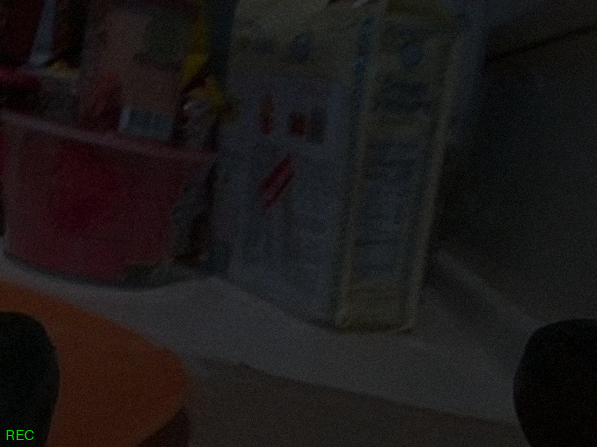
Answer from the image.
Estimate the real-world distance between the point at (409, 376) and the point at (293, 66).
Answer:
7.6 inches.
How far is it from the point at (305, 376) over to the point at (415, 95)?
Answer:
7.1 inches.
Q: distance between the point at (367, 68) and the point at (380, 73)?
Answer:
0.4 inches.
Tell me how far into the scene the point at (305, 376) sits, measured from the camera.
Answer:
13.5 inches.
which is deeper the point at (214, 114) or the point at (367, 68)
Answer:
The point at (214, 114).
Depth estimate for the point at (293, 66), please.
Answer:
17.5 inches.
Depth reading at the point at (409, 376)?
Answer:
14.9 inches.
